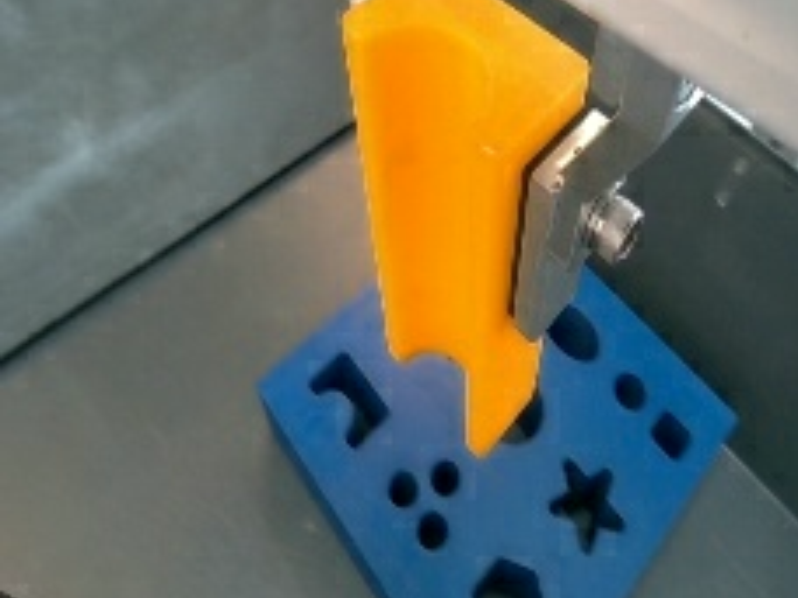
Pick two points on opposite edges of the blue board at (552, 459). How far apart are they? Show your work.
Actual span ≈ 24.1 cm
Edge pixels: (369, 577), (690, 371)
Span in pixels = √((690 − 369)² + (577 − 371)²) = 381 px
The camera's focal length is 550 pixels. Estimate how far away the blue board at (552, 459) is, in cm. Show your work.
Distance = focal length × actual span ÷ span in pixels = 550 × 24.1 ÷ 381 = 34.8 cm
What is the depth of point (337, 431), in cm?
34.9
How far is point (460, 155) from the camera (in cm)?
13.5
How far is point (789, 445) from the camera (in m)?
0.378
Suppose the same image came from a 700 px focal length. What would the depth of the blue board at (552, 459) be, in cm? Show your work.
Distance = focal length × actual span ÷ span in pixels = 700 × 24.1 ÷ 381 = 44.3 cm
